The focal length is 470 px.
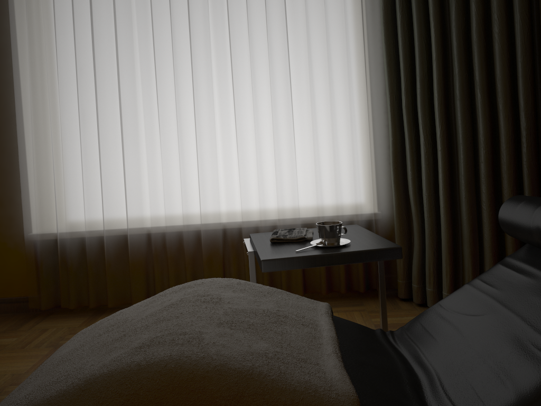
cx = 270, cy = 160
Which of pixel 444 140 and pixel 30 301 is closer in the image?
pixel 444 140

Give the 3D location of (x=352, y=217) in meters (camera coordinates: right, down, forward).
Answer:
(0.47, 0.32, 2.69)

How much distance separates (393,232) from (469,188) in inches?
22.9

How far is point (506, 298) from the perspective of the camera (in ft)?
3.94

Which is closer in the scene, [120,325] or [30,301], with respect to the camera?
[120,325]

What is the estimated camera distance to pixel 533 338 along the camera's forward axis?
1006mm

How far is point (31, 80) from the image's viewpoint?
2.69 meters

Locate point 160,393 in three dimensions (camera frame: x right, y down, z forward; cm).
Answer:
(-20, 42, 84)

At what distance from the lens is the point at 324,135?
268cm

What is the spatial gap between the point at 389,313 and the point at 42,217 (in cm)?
202

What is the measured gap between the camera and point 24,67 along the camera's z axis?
8.90 feet

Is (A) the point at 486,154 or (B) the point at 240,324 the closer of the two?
(B) the point at 240,324

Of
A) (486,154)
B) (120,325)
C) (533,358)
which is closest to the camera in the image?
(533,358)

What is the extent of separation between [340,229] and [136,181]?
1.42 metres

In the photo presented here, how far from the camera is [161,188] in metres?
2.72

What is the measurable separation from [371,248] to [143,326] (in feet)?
2.80

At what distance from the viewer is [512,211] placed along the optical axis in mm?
1317

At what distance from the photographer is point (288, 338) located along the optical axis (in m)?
1.06

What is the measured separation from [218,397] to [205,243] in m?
1.86

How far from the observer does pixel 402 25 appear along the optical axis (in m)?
2.44

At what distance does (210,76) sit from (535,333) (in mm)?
2074

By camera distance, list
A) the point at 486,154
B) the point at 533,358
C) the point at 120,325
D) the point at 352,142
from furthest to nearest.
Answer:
the point at 352,142
the point at 486,154
the point at 120,325
the point at 533,358

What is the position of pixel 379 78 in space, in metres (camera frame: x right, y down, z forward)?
(0.62, -0.47, 2.65)
